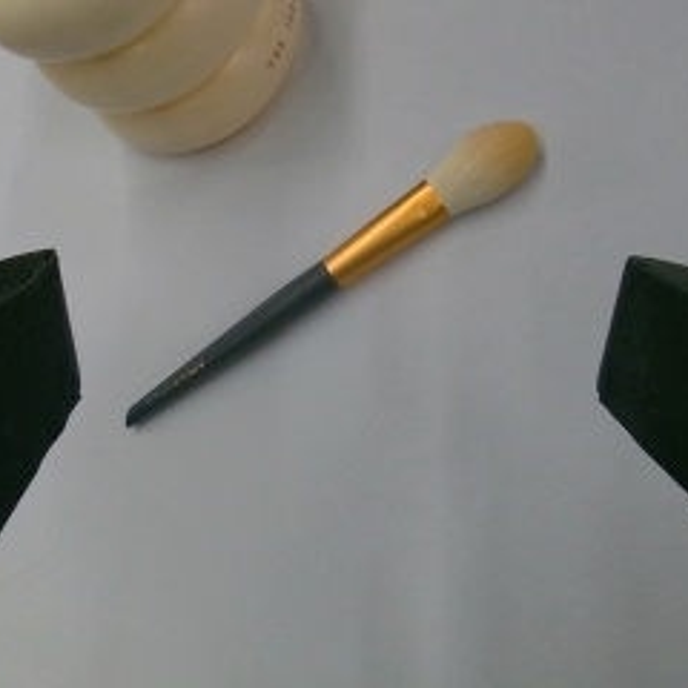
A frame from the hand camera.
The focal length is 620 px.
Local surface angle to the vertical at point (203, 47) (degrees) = 2
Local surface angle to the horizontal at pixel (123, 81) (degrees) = 83
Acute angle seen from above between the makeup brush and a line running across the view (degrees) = 27
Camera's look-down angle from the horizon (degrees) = 67
